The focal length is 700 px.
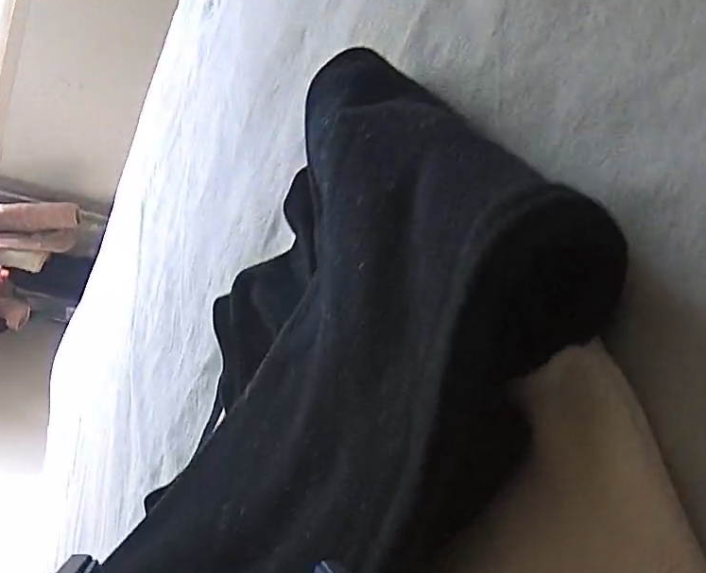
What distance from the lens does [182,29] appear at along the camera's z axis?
1.077 m

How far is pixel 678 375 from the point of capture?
0.406 ft

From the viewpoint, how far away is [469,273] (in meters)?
0.126

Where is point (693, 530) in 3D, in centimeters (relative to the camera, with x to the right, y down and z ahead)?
(6.3, 4.0, 10.9)

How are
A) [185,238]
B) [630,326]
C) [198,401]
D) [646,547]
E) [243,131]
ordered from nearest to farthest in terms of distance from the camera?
[646,547] → [630,326] → [198,401] → [243,131] → [185,238]

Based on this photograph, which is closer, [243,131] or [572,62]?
[572,62]

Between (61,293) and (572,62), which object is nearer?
(572,62)

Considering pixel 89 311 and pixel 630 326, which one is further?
pixel 89 311

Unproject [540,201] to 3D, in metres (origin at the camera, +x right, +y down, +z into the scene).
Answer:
(0.034, -0.016, 0.123)

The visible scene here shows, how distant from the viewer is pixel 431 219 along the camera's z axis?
15.2cm

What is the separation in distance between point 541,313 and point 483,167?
0.110 feet

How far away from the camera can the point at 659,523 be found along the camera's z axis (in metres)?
0.114

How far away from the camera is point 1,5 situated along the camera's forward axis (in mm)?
2206

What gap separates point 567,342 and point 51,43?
2.547m

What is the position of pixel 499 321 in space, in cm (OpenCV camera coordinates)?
(2.7, 0.6, 12.9)

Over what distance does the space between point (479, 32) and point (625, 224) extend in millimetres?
102

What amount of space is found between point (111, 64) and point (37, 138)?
1.398 feet

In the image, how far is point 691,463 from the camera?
4.52 inches

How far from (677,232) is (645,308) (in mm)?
17

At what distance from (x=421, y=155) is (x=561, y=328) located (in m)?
0.056

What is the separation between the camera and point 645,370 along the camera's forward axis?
5.19 inches

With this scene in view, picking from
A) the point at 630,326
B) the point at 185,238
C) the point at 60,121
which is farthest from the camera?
the point at 60,121

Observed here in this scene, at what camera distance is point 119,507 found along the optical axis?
62.2 centimetres
